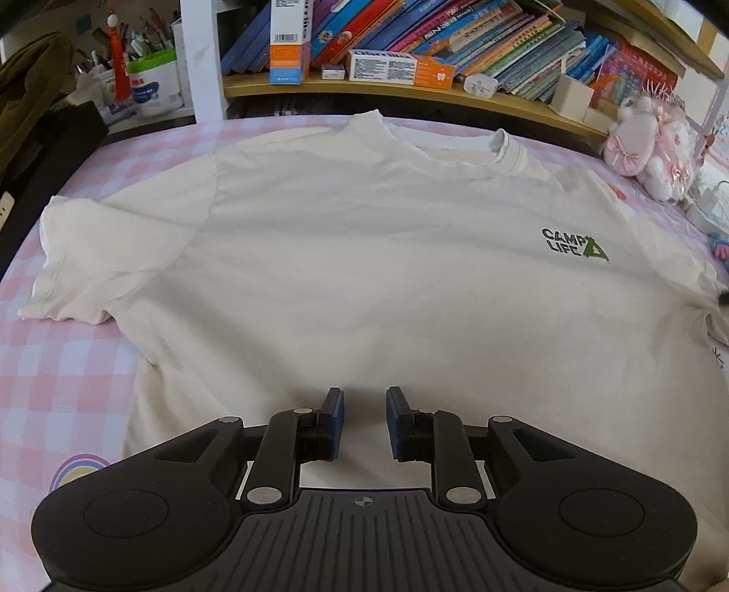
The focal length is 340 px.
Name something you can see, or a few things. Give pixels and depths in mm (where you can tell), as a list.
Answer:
- cream T-shirt (364, 273): 217 mm
- bookshelf (410, 92): 384 mm
- olive garment (32, 91)

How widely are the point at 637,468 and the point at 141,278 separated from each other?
356mm

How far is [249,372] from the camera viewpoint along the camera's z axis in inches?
6.55

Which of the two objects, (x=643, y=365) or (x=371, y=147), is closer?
(x=643, y=365)

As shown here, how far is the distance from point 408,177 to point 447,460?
27.3 cm

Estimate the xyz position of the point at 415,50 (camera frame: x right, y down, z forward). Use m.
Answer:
(0.073, -0.385, 0.381)

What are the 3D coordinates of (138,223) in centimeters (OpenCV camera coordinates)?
(-18.6, -7.5, 22.7)

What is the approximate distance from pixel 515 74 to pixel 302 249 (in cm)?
48.4

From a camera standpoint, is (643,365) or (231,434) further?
(643,365)

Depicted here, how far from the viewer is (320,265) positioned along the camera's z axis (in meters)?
0.22

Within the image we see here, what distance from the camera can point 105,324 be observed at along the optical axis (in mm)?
180

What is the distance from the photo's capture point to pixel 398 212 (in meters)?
0.26

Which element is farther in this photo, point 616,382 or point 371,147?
point 371,147

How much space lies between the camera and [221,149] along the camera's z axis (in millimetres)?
312

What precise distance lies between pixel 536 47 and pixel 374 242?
1.582ft

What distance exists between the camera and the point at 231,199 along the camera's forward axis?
0.850 ft

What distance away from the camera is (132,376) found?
0.16 metres

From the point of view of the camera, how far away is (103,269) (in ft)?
0.66
